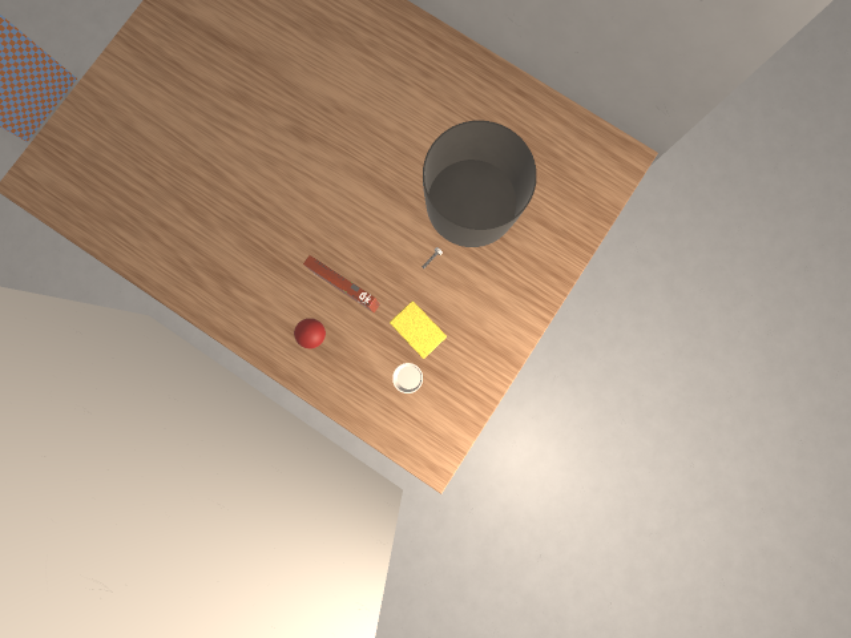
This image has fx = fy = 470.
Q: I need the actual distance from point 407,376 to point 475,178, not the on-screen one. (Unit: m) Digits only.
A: 0.481
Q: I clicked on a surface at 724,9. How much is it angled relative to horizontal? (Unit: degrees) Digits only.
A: 90
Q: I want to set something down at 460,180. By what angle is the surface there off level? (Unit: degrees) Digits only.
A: 0
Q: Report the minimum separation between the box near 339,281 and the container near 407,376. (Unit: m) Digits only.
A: 0.133
